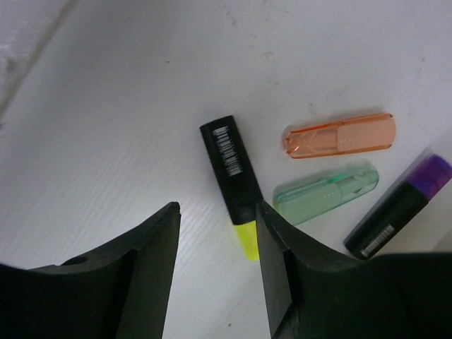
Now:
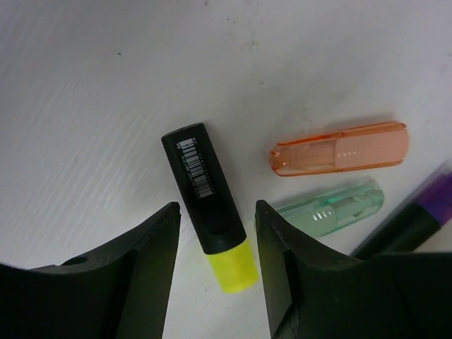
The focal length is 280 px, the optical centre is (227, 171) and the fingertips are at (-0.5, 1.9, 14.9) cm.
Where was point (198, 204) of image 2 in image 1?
[229, 181]
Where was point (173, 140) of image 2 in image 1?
[209, 128]
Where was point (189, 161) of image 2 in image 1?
[222, 145]
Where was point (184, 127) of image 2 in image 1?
[218, 118]
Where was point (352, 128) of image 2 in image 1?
[350, 118]
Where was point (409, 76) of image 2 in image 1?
[393, 76]
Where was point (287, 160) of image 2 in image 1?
[299, 145]
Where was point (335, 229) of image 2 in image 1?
[341, 203]
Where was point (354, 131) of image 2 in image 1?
[351, 121]
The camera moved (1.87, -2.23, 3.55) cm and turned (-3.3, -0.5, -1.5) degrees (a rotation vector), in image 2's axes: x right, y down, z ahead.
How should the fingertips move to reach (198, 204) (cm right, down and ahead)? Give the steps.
Match in image 1: (229, 181)
Lens distortion: small
With the camera's turn undone = (229, 181) rotated by (3.3, 0.5, 1.5) degrees = (231, 165)
Disparity in y = 165 - 204 = -39 px
Pixels from centre = 165 - 171 = -6 px
Depth = (focal length * move down - pixels from centre * move ahead) / disparity = (280 * (-2.23) - (-6) * 3.55) / (-39) = (-624.4 - (-21.3)) / (-39) = -603.1 / (-39) = 15.5 cm
Right of the camera = (x - centre x) * depth / focal length = (198 - 227) * 15.5 / 280 = -1.6 cm
Down from the camera = (y - centre y) * depth / focal length = (204 - 171) * 15.5 / 280 = 1.8 cm
Offset = (right, down, depth) - fingertips = (-1.6, 1.8, 15.5) - (-0.5, 1.9, 14.9) = (-1.1, -0.1, 0.6) cm
Between the fingers? yes
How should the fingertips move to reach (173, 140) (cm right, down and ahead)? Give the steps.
Match in image 1: (209, 128)
Lens distortion: small
With the camera's turn undone = (209, 128) rotated by (3.3, 0.5, 1.5) degrees = (213, 111)
Disparity in x = 213 - 173 = 40 px
Pixels from centre = 213 - 227 = -14 px
Depth = (focal length * move right - pixels from centre * move ahead) / disparity = (280 * 1.87 - (-14) * 3.55) / 40 = (523.6 - (-49.7)) / 40 = 573.3 / 40 = 14.3 cm
Right of the camera = (x - centre x) * depth / focal length = (173 - 227) * 14.3 / 280 = -2.8 cm
Down from the camera = (y - centre y) * depth / focal length = (140 - 171) * 14.3 / 280 = -1.6 cm
Offset = (right, down, depth) - fingertips = (-2.8, -1.6, 14.3) - (-0.5, 1.9, 14.9) = (-2.3, -3.5, -0.6) cm
Between the fingers? no
